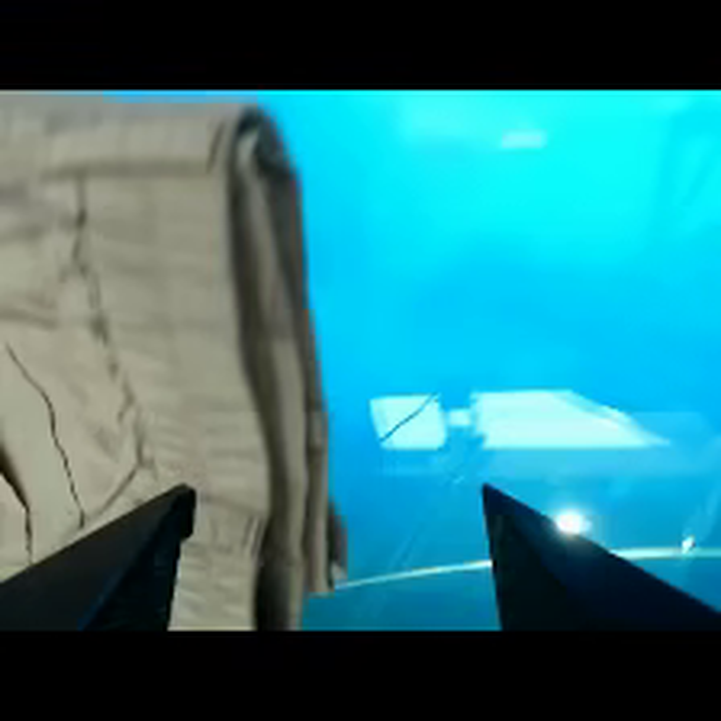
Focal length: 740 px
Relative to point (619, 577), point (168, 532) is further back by 0.027 meters.
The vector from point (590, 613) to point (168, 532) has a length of 0.094 meters.
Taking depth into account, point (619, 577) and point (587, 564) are 0.007 meters apart.
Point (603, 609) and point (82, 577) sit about 0.098 meters from each other.
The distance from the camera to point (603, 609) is 0.136 meters.
